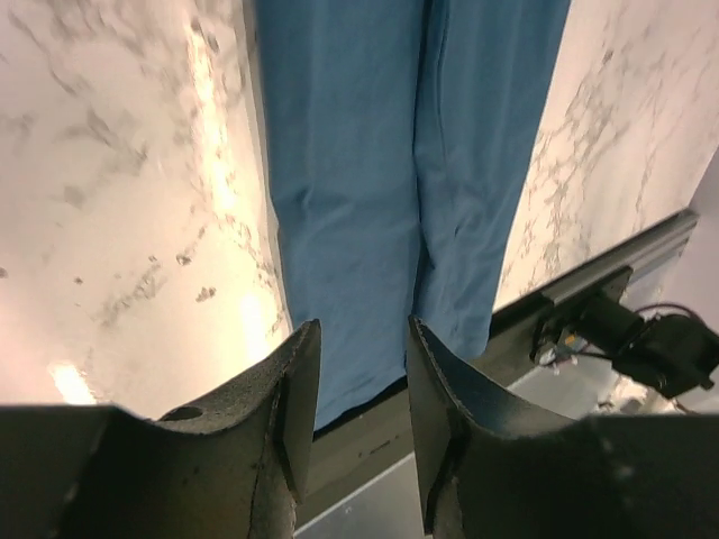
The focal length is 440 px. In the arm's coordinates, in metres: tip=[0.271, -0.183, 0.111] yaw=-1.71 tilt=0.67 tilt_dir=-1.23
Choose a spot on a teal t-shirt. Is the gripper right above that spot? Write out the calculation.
Teal t-shirt: at (393, 147)
Spot straight below the gripper: (242, 213)
Gap right in the picture ≈ 0.094 m
Gap up in the picture ≈ 0.016 m
Picture right, in the arm's axes = (cos(yaw), sin(yaw)) = (cos(-1.71), sin(-1.71)) = (-0.139, -0.990)
Picture up, in the arm's axes = (-sin(yaw), cos(yaw)) = (0.990, -0.139)
Move = gap right × picture right + gap up × picture up = 0.094 × (-0.139, -0.990) + 0.016 × (0.990, -0.139) = (0.003, -0.095) m
New position = tip + move = (0.271, -0.183) + (0.003, -0.095) = (0.274, -0.278) m
Length of the move = √(0.003² + (-0.095)²) = 0.095 m
Lined up (within 0.02 m)? 0.095 ≥ 0.02, so no
